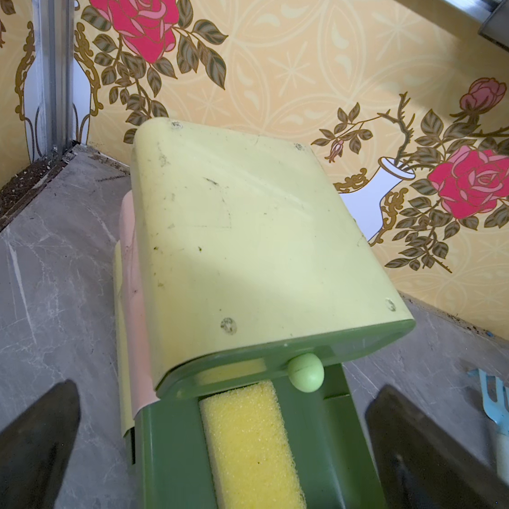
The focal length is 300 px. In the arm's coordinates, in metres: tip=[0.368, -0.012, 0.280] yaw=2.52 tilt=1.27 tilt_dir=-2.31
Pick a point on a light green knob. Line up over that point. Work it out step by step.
Light green knob: pixel (304, 368)
Going straight down, the gripper lands at: (111, 498)
Offset right in the image ≈ 0.089 m
Offset up in the image ≈ 0.048 m
Image right, in the arm's axes = (cos(yaw), sin(yaw)) = (cos(2.52), sin(2.52)) = (-0.813, 0.582)
Image up, in the arm's axes = (-sin(yaw), cos(yaw)) = (-0.582, -0.813)
Move = offset right × image right + offset up × image up = 0.089 × (-0.813, 0.582) + 0.048 × (-0.582, -0.813) = (-0.100, 0.013) m
Goal = tip + move = (0.368, -0.012) + (-0.100, 0.013) = (0.268, 0.001) m
Length of the move = √((-0.100)² + 0.013²) = 0.101 m
Lined up to begin with (within 0.02 m)? 0.101 ≥ 0.02, so no
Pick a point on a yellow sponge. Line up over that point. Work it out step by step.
Yellow sponge: pixel (256, 479)
Going straight down, the gripper lands at: (111, 498)
Offset right in the image ≈ 0.100 m
Offset up in the image ≈ 0.005 m
Image right, in the arm's axes = (cos(yaw), sin(yaw)) = (cos(2.52), sin(2.52)) = (-0.813, 0.582)
Image up, in the arm's axes = (-sin(yaw), cos(yaw)) = (-0.582, -0.813)
Move = offset right × image right + offset up × image up = 0.100 × (-0.813, 0.582) + 0.005 × (-0.582, -0.813) = (-0.084, 0.054) m
Goal = tip + move = (0.368, -0.012) + (-0.084, 0.054) = (0.284, 0.042) m
Length of the move = √((-0.084)² + 0.054²) = 0.100 m
Lined up to begin with (within 0.02 m)? 0.100 ≥ 0.02, so no
